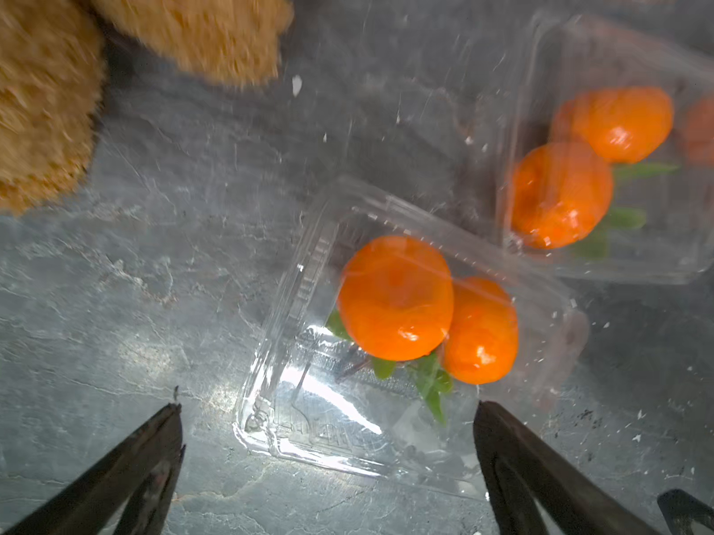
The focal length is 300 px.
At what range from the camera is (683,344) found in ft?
1.105

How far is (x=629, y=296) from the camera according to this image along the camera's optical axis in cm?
30.3

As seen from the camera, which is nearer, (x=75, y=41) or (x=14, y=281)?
(x=75, y=41)

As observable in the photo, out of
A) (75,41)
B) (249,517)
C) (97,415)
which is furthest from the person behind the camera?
(249,517)

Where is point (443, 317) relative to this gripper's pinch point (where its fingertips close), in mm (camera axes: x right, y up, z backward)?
(55, 22, -74)

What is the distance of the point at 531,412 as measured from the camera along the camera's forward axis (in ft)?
0.937

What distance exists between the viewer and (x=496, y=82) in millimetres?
226

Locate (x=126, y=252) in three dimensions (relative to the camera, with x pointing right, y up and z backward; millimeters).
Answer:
(-138, 8, -167)

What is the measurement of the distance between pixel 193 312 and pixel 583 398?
1.135 feet

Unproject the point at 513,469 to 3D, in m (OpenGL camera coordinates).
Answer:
(0.040, -0.049, -0.084)

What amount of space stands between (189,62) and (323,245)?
119 millimetres

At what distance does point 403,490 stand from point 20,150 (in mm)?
315

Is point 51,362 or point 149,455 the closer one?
point 149,455

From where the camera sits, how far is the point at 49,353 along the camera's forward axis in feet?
0.529

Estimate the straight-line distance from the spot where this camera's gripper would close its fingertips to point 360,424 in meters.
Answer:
0.151

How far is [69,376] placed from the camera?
166 millimetres

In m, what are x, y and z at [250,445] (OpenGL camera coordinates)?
(-0.075, -0.116, -0.208)

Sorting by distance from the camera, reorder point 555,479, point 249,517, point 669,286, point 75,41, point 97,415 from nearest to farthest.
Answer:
point 555,479
point 75,41
point 97,415
point 249,517
point 669,286

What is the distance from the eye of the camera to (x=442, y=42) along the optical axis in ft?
0.685

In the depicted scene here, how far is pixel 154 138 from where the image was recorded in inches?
6.40

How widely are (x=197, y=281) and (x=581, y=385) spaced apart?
34.1 cm

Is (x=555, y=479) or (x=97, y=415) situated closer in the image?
(x=555, y=479)

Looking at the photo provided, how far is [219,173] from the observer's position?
17.7 cm

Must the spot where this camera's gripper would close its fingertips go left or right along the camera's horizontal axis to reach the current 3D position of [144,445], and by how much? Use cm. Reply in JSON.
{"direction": "left", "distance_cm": 4.6}

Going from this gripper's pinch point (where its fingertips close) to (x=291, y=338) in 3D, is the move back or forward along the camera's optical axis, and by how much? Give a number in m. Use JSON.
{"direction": "forward", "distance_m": 0.110}

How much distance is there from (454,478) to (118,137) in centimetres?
34.1

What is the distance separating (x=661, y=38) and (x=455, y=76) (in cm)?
20.0
